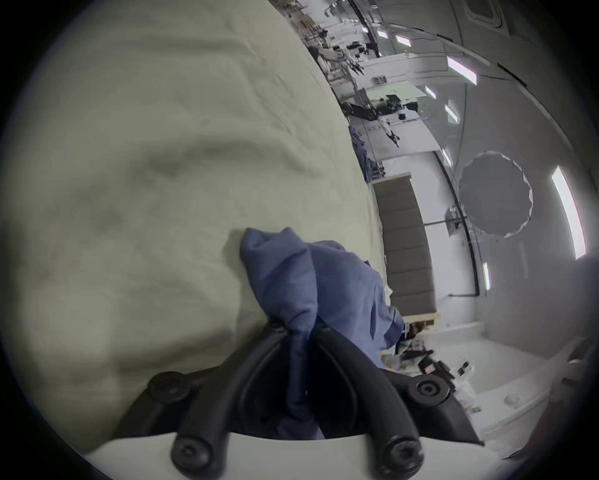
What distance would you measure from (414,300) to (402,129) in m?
3.25

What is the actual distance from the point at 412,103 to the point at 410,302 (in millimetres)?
2799

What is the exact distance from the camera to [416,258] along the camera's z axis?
1.07 meters

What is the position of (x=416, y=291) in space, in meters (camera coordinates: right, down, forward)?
(0.800, 0.342, 1.009)

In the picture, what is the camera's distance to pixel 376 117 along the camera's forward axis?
7.020 ft

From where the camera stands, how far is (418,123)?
2441 millimetres

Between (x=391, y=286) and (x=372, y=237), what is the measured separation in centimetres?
56.9

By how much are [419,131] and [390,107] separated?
103.4 cm

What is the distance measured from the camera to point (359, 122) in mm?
3217

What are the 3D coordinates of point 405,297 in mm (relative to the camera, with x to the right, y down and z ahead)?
(722, 388, 1037)

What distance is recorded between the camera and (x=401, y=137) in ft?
8.35

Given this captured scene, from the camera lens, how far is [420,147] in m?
2.28

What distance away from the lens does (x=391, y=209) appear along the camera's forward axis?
1.27 m

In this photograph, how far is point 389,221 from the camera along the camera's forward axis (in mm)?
1247

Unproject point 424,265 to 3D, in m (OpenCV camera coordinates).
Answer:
(0.868, 0.171, 1.034)

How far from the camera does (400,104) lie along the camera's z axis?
70.78 inches
